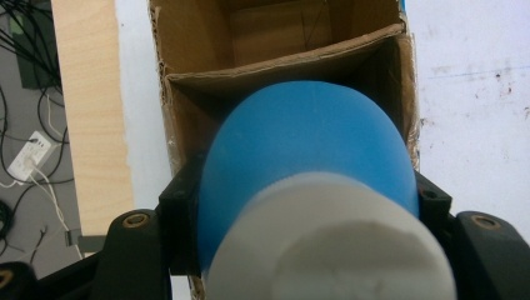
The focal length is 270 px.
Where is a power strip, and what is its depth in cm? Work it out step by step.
Location: (31, 158)
Edges: (20, 151), (40, 166)
Apparent span = sqrt((40 - 20)**2 + (166 - 151)**2) = 25 px
Real span ~ 10.1 cm
Depth = focal length * real span / apparent span = 270 * 10.1 / 25 = 109.1 cm
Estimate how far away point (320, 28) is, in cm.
25.9
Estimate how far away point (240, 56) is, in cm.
27.0
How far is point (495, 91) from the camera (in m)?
0.25
